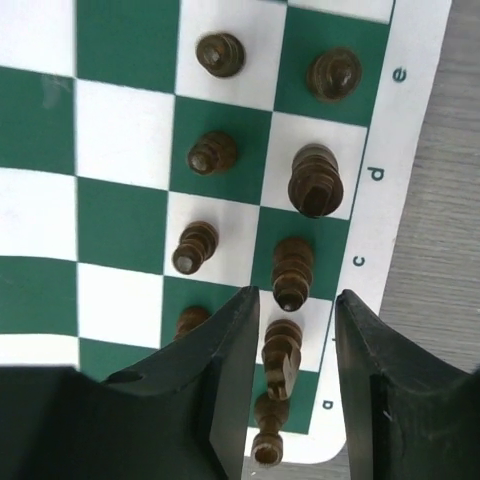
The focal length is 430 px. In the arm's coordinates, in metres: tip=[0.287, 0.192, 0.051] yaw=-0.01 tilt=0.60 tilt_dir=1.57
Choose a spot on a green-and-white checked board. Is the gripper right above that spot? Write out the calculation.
Green-and-white checked board: at (53, 97)
Spot straight below the gripper: (294, 293)
Offset right in the picture ≈ -0.090 m
Offset up in the picture ≈ 0.067 m
Picture right, in the arm's axes = (cos(yaw), sin(yaw)) = (cos(-0.01), sin(-0.01)) = (1.000, -0.010)
Picture up, in the arm's axes = (-sin(yaw), cos(yaw)) = (0.010, 1.000)
Move = offset right × picture right + offset up × picture up = -0.090 × (1.000, -0.010) + 0.067 × (0.010, 1.000) = (-0.089, 0.068) m
Target = tip + move = (0.287, 0.192) + (-0.089, 0.068) = (0.198, 0.260) m
Distance to move = √((-0.089)² + 0.068²) = 0.112 m
Lined up (within 0.02 m)? 0.112 ≥ 0.02, so no
